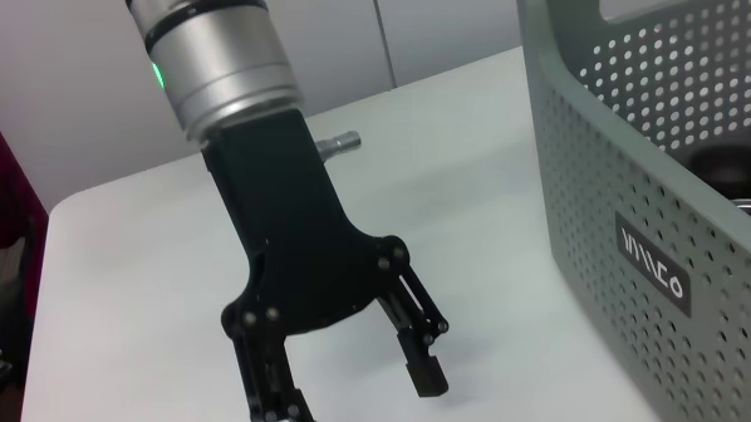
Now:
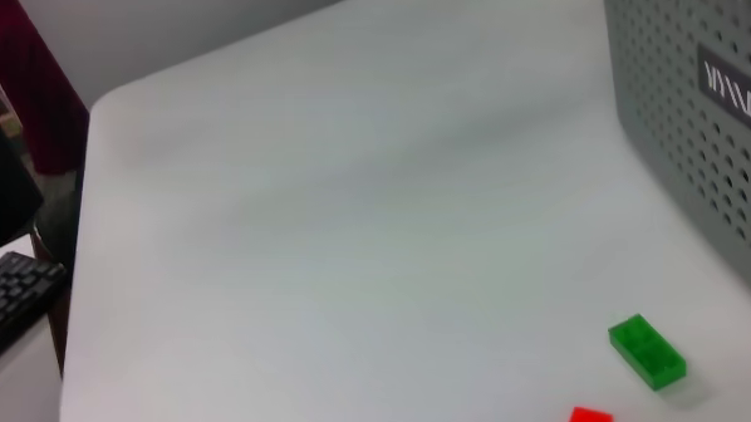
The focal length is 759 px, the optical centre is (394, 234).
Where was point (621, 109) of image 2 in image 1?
[554, 247]
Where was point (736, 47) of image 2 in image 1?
[647, 222]
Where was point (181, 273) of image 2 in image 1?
[131, 389]
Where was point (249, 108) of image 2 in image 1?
[206, 220]
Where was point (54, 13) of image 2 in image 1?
[17, 116]
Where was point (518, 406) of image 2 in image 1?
out of view
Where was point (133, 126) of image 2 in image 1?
[90, 232]
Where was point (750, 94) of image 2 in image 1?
[660, 264]
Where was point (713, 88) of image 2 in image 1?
[629, 251]
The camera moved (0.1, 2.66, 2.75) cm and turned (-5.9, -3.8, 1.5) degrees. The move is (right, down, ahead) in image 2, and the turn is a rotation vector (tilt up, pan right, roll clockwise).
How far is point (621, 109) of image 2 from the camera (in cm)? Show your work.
In image 1: (554, 247)
Lens distortion: small
With the camera's turn undone = (554, 247) rotated by (5.9, 3.8, -1.5) degrees = (607, 163)
Shift in y = 163 − 109 = 54 px
Pixels from centre = 163 − 234 = -71 px
Depth = (focal length × move down − pixels from centre × move ahead) / shift = (759 × 2.66 − (-71) × 2.75) / 54 = (2018.94 − (-195.25)) / 54 = 2214.19 / 54 = 41.0 cm
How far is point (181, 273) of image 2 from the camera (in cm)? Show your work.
In image 1: (131, 389)
Lens distortion: small
With the camera's turn undone = (131, 389) rotated by (5.9, 3.8, -1.5) degrees = (193, 313)
Shift in y = 313 − 273 = 40 px
Pixels from centre = 313 − 234 = 79 px
Depth = (focal length × move down − pixels from centre × move ahead) / shift = (759 × 2.66 − 79 × 2.75) / 40 = (2018.94 − 217.25) / 40 = 1801.69 / 40 = 45.0 cm
